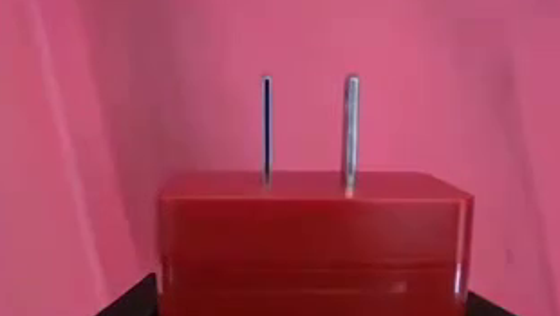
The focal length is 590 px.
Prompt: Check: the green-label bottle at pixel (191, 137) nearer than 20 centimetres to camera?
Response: not in the image

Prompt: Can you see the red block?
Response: yes

